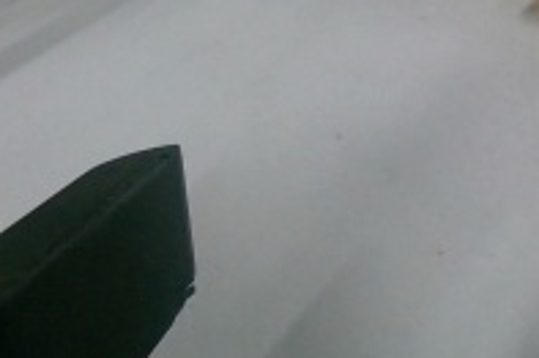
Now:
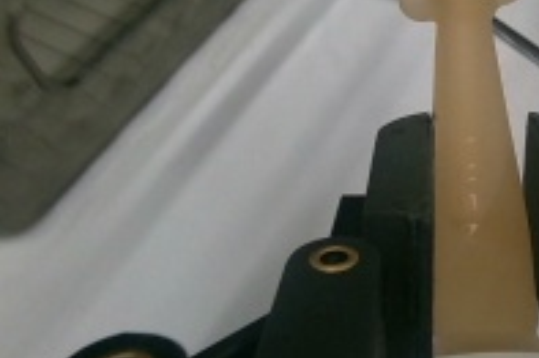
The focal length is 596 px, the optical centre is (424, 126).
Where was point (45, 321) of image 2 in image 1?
out of view
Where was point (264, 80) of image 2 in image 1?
out of view
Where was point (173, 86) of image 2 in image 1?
out of view
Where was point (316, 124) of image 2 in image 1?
out of view
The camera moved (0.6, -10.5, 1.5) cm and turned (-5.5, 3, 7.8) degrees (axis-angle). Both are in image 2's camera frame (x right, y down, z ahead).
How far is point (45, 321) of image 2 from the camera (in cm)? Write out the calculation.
In image 1: out of view, so can't triangulate
Estimated depth ≈ 16.0 cm
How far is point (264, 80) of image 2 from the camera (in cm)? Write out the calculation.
In image 1: out of view, so can't triangulate
Estimated depth ≈ 20.8 cm
